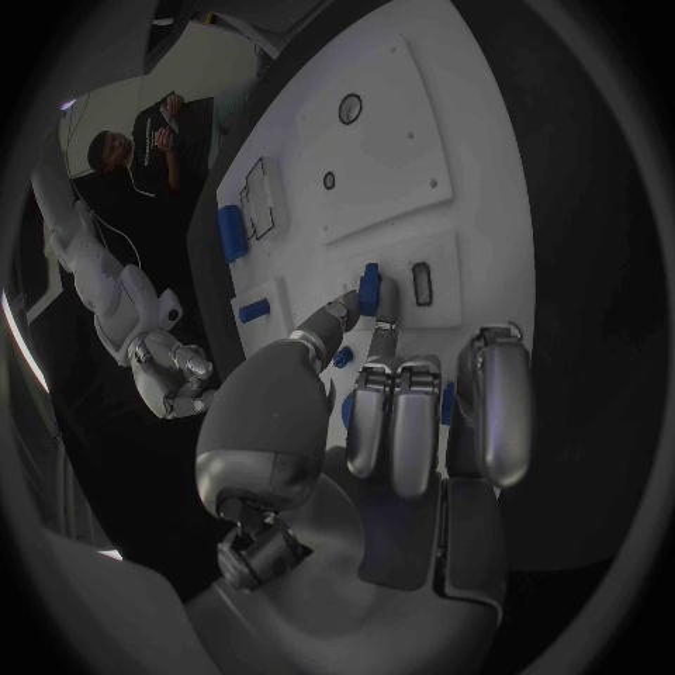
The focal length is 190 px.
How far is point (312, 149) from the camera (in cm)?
12.7
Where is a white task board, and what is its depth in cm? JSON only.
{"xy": [390, 162], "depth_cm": 10.0}
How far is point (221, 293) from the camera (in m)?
0.34
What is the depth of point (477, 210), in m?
0.09
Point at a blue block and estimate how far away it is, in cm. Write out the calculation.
Pixel: (232, 238)
Endpoints: (226, 206), (237, 258)
Size in the image = sqrt((237 - 226)^2 + (258 - 206)^2) = 53 px
Real size ≈ 5.8 cm
Depth = focal length * real size / size in the image = 190 * 5.8 / 53 = 20.8 cm
